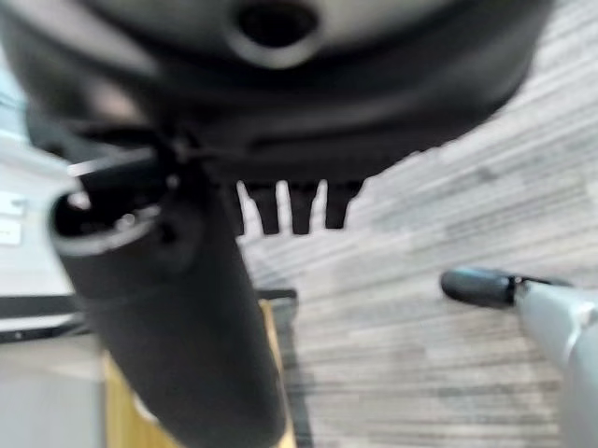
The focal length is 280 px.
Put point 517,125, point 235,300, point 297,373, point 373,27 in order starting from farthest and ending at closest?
point 297,373, point 517,125, point 235,300, point 373,27

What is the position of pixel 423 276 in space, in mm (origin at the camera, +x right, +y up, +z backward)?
(264, -94, -592)

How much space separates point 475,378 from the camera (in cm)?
53.0

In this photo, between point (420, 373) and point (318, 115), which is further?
point (420, 373)

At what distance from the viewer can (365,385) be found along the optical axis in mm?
636

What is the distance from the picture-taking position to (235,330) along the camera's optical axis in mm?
67

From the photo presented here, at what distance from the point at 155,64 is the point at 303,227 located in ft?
0.323

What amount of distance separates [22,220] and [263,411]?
1.309m

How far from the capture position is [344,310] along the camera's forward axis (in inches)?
26.66

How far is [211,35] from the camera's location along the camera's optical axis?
39 mm

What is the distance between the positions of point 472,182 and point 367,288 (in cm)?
30.9

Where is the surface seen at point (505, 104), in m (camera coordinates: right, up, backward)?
(0.037, 0.023, -0.050)

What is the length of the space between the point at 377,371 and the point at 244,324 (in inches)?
25.79

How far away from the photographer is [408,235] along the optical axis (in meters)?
0.613

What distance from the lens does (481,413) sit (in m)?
0.524

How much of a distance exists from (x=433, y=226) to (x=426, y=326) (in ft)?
0.684

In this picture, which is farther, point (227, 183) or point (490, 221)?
point (490, 221)

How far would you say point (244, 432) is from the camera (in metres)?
0.079

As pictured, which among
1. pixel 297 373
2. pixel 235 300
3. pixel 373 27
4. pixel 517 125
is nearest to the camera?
pixel 373 27

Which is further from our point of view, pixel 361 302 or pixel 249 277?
pixel 361 302

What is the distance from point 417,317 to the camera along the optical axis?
1.947 feet

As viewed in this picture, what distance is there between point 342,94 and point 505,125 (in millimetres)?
650

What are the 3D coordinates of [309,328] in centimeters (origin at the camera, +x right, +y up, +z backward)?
(2.9, -24.8, -72.6)
